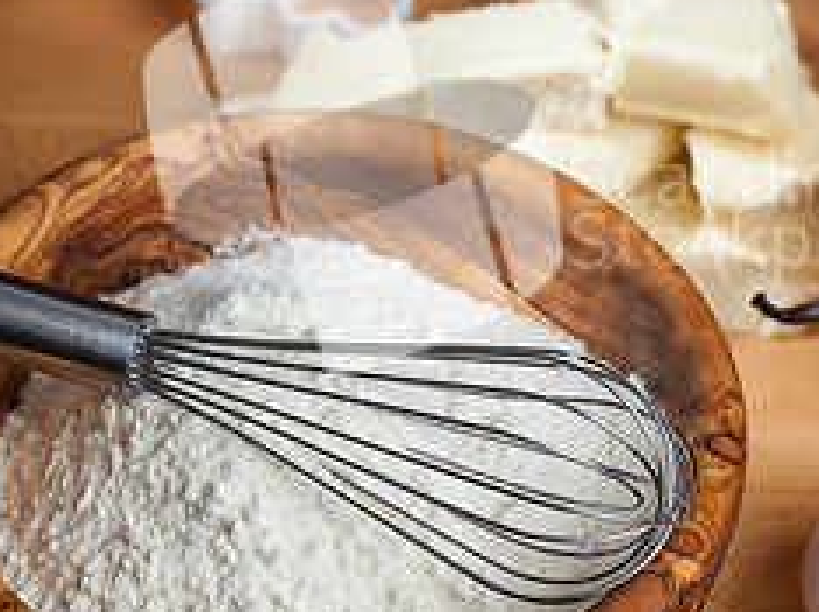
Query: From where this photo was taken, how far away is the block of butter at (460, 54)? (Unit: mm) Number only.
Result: 848
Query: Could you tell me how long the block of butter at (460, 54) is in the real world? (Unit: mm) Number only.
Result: 83
